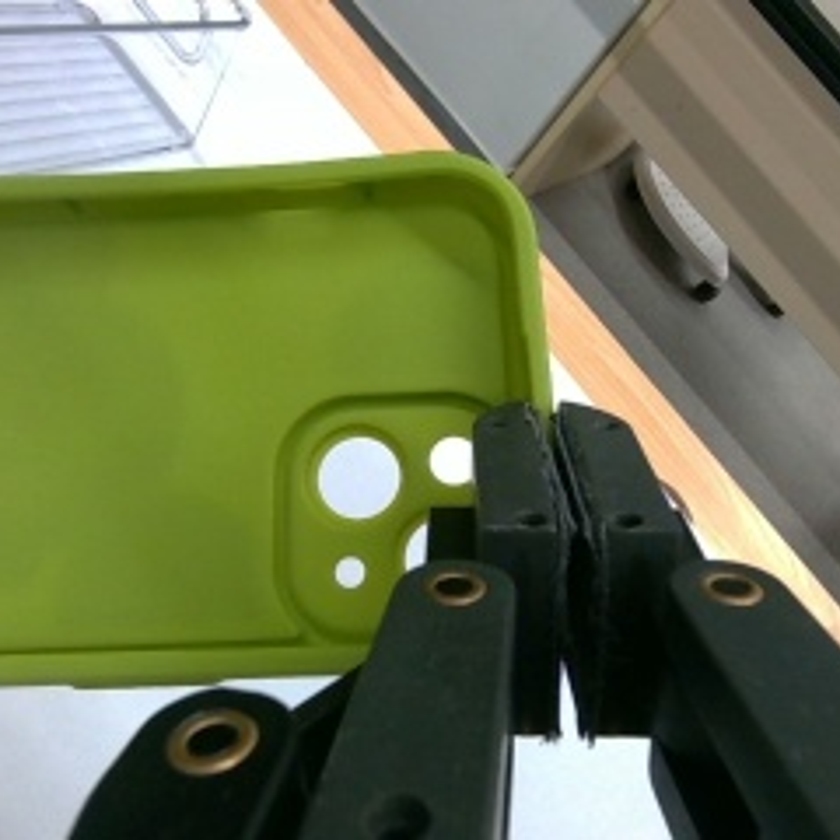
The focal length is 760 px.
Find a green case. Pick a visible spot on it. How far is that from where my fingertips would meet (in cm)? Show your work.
Where the fingertips would meet: pixel (538, 463), depth: about 11.2 cm
Green case: pixel (64, 362), depth: about 10.1 cm
Ahead = object depth - fingertip depth = 10.1 - 11.2 = -1.1 cm
Right of the fingertips: about -6.4 cm
Down from the fingertips: about -1.4 cm
Distance = sqrt(ahead^2 + right^2 + down^2) = sqrt((-1.1)^2 + (-6.4)^2 + (-1.4)^2) = 6.6 cm
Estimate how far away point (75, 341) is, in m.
0.10
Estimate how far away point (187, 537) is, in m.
0.10
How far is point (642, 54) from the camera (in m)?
1.37
